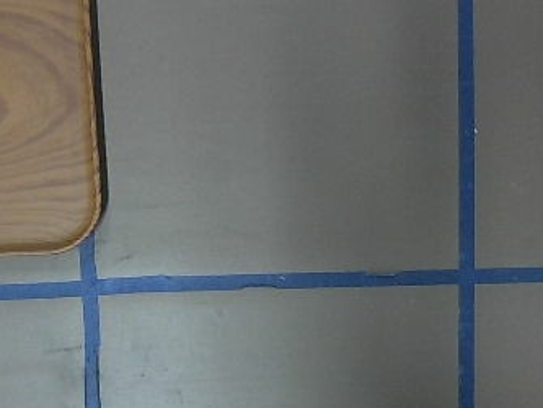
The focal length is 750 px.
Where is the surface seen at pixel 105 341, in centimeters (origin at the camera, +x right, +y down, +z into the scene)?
(-10.7, 8.9, 47.8)

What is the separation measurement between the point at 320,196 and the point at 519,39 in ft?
0.524

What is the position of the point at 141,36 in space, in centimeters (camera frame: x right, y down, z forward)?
(-8.2, -10.5, 48.0)

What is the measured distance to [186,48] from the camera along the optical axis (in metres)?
0.482

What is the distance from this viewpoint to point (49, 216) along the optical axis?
474 millimetres

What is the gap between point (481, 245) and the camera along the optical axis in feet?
1.601

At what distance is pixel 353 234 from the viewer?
485mm

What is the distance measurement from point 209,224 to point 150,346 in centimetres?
8.8

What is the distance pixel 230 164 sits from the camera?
48.2 centimetres

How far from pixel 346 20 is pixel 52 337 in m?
0.274

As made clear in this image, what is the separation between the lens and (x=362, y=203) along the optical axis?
19.11 inches

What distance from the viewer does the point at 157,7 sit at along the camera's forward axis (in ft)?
1.578

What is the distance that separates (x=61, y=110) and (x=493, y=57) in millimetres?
274

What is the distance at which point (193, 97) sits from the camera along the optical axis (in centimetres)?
48.1

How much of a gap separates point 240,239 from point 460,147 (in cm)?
15.2

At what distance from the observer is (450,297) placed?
48.7 cm

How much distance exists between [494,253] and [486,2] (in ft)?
0.521

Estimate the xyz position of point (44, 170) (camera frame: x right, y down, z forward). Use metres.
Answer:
(-0.143, -0.021, 0.475)
